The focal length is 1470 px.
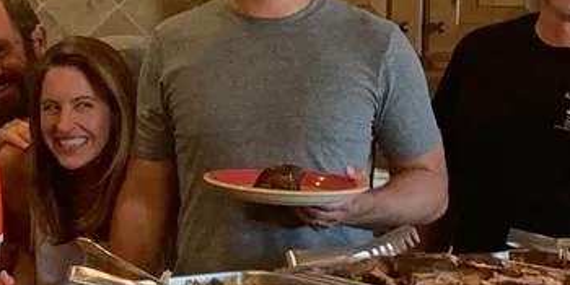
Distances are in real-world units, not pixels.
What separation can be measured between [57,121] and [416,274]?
921mm

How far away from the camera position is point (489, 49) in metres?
3.23

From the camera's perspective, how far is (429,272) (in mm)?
2397

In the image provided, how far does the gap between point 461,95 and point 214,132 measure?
65cm

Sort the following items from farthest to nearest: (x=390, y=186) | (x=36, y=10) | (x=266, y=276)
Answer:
(x=36, y=10) → (x=390, y=186) → (x=266, y=276)

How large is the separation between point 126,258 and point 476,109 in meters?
0.82

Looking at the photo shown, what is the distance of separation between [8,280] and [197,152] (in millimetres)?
615

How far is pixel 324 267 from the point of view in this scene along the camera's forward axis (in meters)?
2.53

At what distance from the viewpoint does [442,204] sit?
299 centimetres

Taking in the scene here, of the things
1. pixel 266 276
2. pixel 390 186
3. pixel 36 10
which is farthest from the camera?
pixel 36 10

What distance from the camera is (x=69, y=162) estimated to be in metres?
2.99

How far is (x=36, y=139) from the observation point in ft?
9.87

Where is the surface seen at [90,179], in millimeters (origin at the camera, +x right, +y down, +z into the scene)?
(-406, 78, 3051)

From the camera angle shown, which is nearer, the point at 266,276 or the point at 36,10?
the point at 266,276

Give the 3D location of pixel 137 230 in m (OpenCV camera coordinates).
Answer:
(-0.30, 0.18, 2.99)

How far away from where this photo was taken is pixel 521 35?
10.5 ft

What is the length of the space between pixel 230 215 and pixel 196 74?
288 mm

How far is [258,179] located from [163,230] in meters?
0.43

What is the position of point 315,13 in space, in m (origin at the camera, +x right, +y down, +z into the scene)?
(0.06, -0.26, 2.95)

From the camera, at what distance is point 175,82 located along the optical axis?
9.56 ft

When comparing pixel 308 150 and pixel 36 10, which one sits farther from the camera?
pixel 36 10

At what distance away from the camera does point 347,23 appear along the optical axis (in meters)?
2.95
